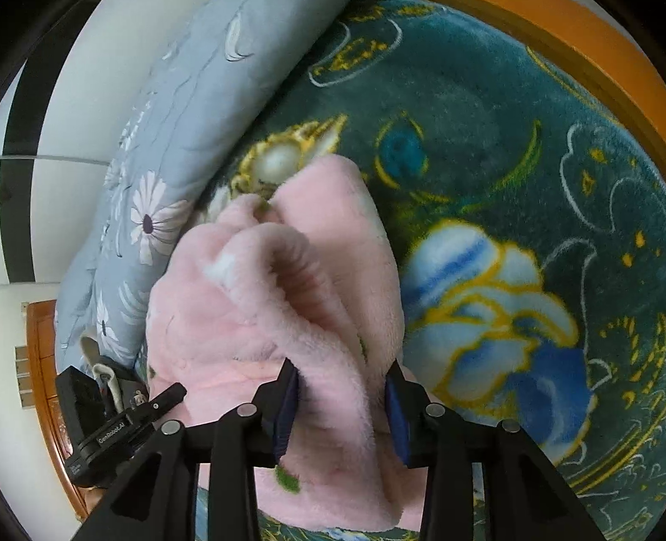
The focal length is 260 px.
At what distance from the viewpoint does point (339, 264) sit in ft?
0.39

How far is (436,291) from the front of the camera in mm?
135

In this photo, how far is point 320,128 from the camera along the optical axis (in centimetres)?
17.5

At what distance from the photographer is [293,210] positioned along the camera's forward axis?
0.14 meters

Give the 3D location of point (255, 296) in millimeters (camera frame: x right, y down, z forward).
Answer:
(-26, 9, 86)

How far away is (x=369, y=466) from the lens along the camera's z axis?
0.08 m

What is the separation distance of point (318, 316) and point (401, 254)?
0.07m

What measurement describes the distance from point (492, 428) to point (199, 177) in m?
0.31

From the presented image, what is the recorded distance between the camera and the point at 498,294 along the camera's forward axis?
117 mm

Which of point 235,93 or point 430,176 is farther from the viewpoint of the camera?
point 235,93

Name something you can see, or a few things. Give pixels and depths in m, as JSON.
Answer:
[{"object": "blanket", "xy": [522, 164], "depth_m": 0.107}]

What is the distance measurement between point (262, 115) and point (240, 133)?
0.03 meters

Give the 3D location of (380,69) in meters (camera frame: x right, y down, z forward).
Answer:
(0.033, -0.147, 0.146)

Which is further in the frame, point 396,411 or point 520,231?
point 520,231

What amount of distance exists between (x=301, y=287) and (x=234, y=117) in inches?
8.17

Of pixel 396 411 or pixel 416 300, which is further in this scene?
pixel 416 300

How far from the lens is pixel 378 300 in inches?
4.40

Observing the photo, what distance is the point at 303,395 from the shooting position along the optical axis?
9.5cm
